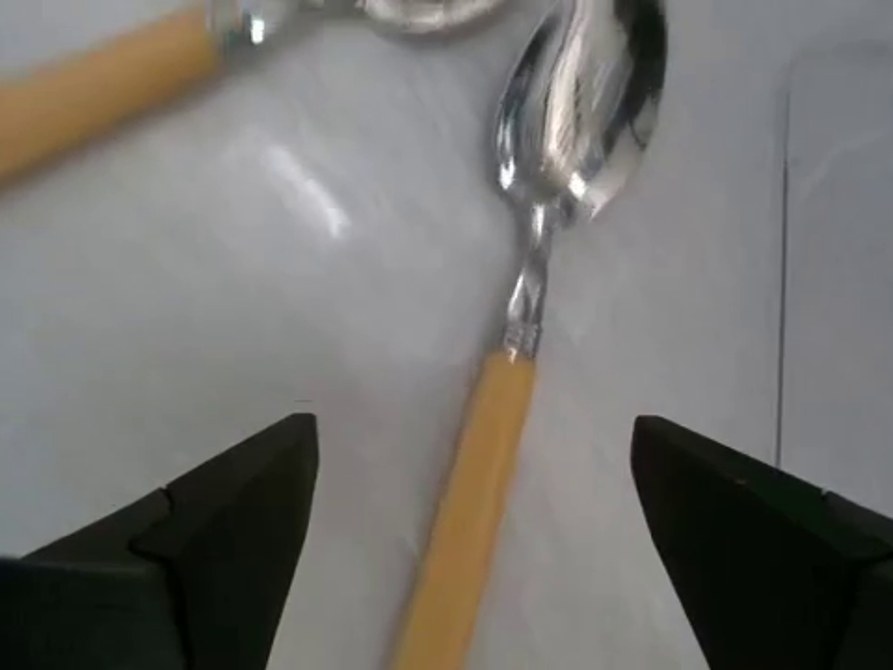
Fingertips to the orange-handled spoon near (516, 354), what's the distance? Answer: 58mm in a straight line.
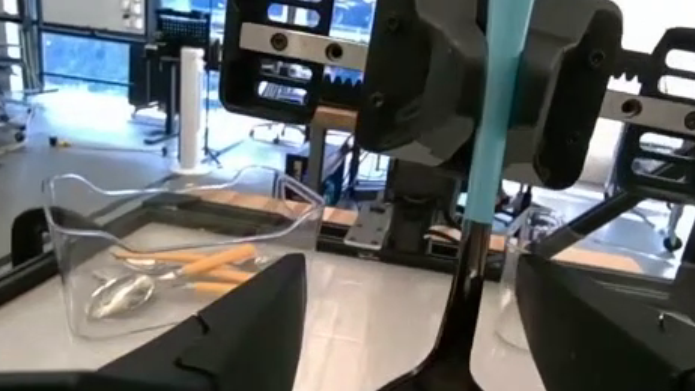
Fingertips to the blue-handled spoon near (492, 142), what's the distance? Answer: 37mm in a straight line.
